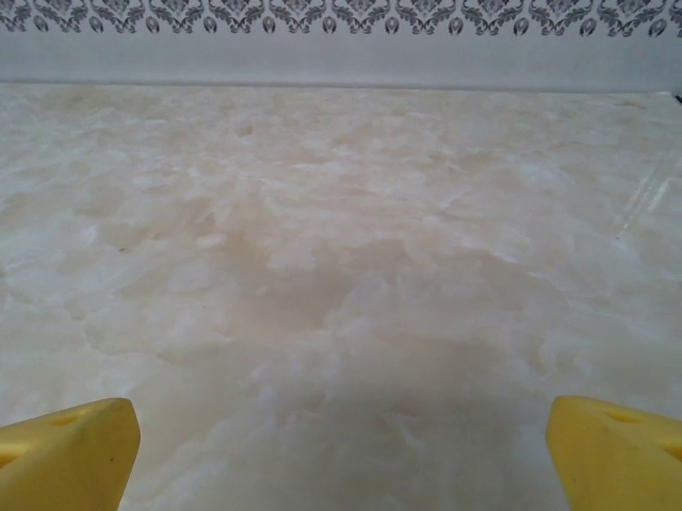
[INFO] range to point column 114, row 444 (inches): 3.3
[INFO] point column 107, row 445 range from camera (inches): 3.2
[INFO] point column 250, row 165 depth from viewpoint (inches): 12.5
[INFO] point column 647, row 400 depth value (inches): 7.3
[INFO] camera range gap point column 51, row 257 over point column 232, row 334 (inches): 1.6
